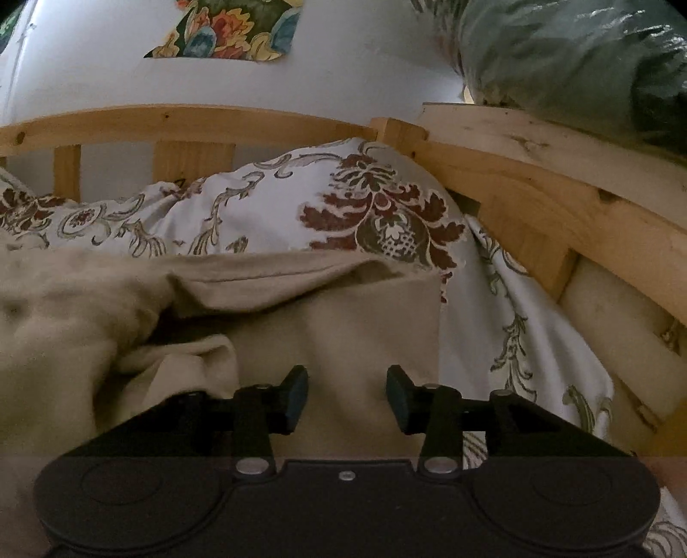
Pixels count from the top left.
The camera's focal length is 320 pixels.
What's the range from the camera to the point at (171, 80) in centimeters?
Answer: The point at (171, 80) appears at a camera distance of 36.0 centimeters.
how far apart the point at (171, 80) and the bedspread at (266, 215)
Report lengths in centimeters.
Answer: Going straight from the point at (171, 80) to the bedspread at (266, 215) covers 35.1 centimeters.
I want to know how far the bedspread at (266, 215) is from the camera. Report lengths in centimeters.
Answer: In camera coordinates, the bedspread at (266, 215) has a depth of 26.3 centimeters.
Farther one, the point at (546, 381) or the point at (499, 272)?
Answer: Checking the point at (546, 381) against the point at (499, 272), the farther from the camera turns out to be the point at (499, 272).
